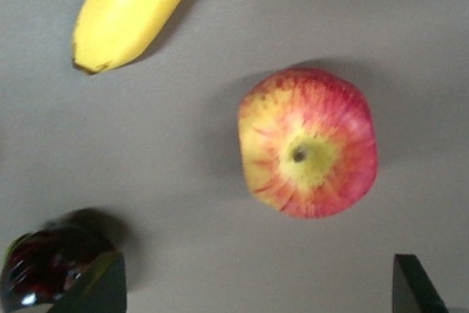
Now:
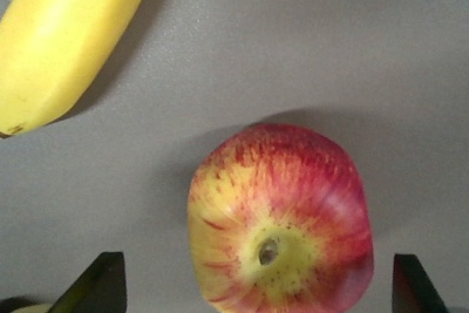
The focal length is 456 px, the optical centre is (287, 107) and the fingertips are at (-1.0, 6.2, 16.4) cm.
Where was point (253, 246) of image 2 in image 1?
[289, 150]
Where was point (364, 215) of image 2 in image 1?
[370, 128]
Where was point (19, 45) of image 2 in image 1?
out of view
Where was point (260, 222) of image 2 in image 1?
[295, 130]
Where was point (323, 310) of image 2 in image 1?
[339, 198]
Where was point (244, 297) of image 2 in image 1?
[281, 187]
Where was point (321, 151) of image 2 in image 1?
[340, 83]
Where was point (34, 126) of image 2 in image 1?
[116, 64]
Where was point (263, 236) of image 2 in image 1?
[296, 143]
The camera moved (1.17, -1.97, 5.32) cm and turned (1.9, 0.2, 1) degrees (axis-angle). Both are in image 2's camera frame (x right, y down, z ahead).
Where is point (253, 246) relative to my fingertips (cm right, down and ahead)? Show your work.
Match in image 1: (289, 150)
Lens distortion: small
Corrected for the turn = (289, 150) rotated by (-1.9, -0.2, -1) degrees = (288, 165)
Shift in y = 165 − 246 = -81 px
Pixels from centre = 165 − 107 = 58 px
Depth = (focal length × move down − pixels from centre × move ahead) / shift = (456 × (-1.97) − 58 × 5.32) / (-81) = (-898.32 − 308.56) / (-81) = -1206.88 / (-81) = 14.9 cm
Right of the camera = (x − centre x) × depth / focal length = (253 − 287) × 14.9 / 456 = -1.1 cm
Down from the camera = (y − centre y) × depth / focal length = (246 − 107) × 14.9 / 456 = 4.5 cm
Offset = (right, down, depth) − fingertips = (-1.1, 4.5, 14.9) − (-1.0, 6.2, 16.4) = (-0.1, -1.7, -1.5) cm
Is that point where the fingertips would close? maybe
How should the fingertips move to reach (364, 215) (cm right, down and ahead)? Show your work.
Match in image 1: (370, 128)
Lens distortion: small
Corrected for the turn = (370, 128) rotated by (-1.9, -0.2, -1) degrees = (369, 142)
Shift in y = 142 − 215 = -73 px
Pixels from centre = 142 − 107 = 35 px
Depth = (focal length × move down − pixels from centre × move ahead) / shift = (456 × (-1.97) − 35 × 5.32) / (-73) = (-898.32 − 186.2) / (-73) = -1084.52 / (-73) = 14.9 cm
Right of the camera = (x − centre x) × depth / focal length = (364 − 287) × 14.9 / 456 = 2.5 cm
Down from the camera = (y − centre y) × depth / focal length = (215 − 107) × 14.9 / 456 = 3.5 cm
Offset = (right, down, depth) − fingertips = (2.5, 3.5, 14.9) − (-1.0, 6.2, 16.4) = (3.5, -2.7, -1.5) cm
Is that point where the fingertips would close? no
